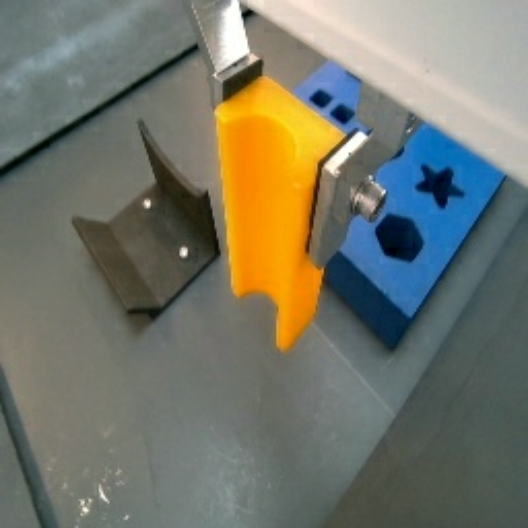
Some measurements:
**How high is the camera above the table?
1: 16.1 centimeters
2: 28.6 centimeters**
2

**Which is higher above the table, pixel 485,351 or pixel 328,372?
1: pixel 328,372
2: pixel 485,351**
2

